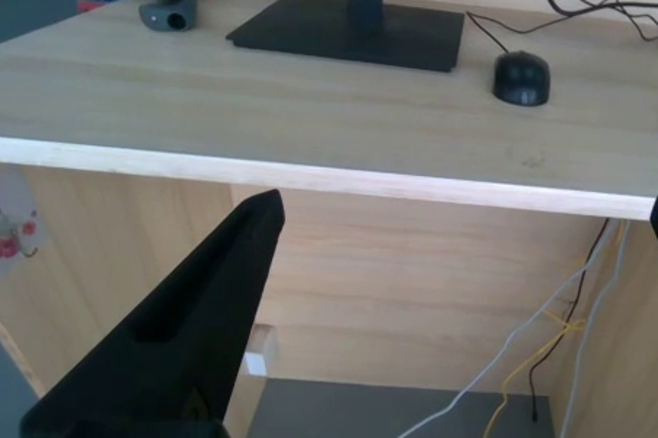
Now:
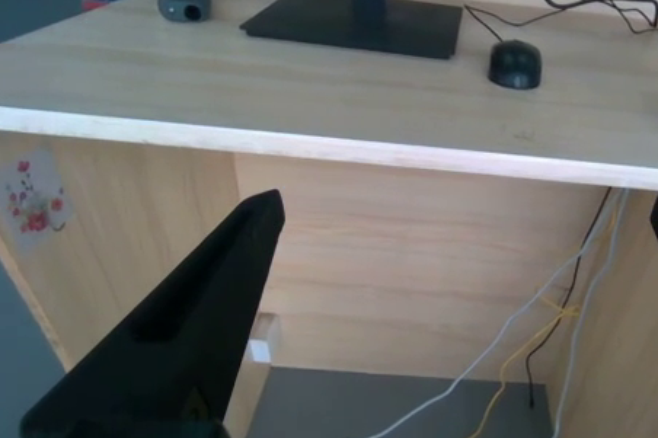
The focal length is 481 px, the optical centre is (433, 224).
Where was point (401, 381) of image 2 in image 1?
[400, 394]
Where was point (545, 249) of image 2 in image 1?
[549, 261]
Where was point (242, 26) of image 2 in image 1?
[229, 36]
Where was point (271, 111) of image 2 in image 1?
[256, 133]
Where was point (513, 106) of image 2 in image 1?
[519, 126]
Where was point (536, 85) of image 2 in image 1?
[544, 101]
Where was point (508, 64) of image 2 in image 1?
[515, 79]
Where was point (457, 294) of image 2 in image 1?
[458, 306]
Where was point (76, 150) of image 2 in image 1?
[51, 169]
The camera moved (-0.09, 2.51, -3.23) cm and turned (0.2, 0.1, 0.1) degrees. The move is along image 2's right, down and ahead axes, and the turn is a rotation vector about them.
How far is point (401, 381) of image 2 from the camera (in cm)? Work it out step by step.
Match in image 1: (400, 394)
Lens distortion: small
Without the rotation = (400, 394) rotated by (-0.2, -0.1, -0.1) degrees = (399, 396)
Shift in y = 396 − 381 = 15 px
Pixels from centre = 396 − 224 = 172 px
Depth = (focal length × move down − pixels from centre × move ahead) / shift = (481 × 2.51 − 172 × (-3.23)) / 15 = (1207.31 − (-555.56)) / 15 = 1762.87 / 15 = 117.5 cm
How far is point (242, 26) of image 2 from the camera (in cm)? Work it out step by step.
Match in image 1: (229, 36)
Lens distortion: small
Without the rotation = (229, 36) rotated by (-0.2, -0.1, -0.1) degrees = (228, 38)
Shift in x = 228 − 242 = -14 px
Pixels from centre = 228 − 433 = -205 px
Depth = (focal length × move right − pixels from centre × move ahead) / shift = (481 × (-0.09) − (-205) × (-3.23)) / (-14) = (-43.29 − 662.15) / (-14) = -705.44 / (-14) = 50.4 cm
